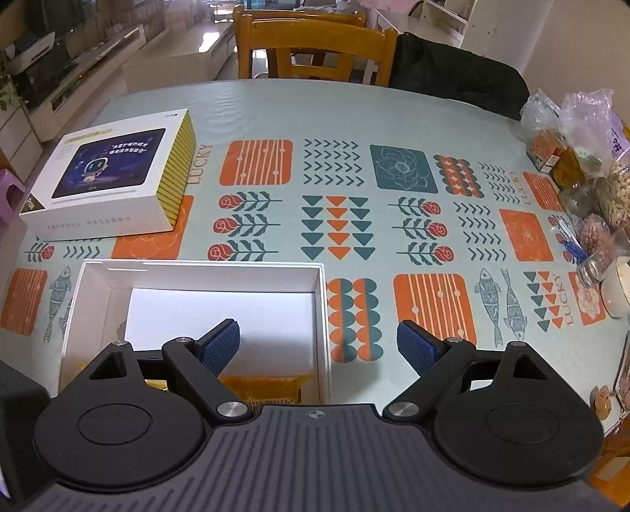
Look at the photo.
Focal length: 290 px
**What is the depth value of the point at x=223, y=40 (mm)?**
1813

**Tell me if the point at x=373, y=294 is beyond 200 mm from the camera.**
Yes

**Range to the point at x=227, y=46 (mm)?**
1939

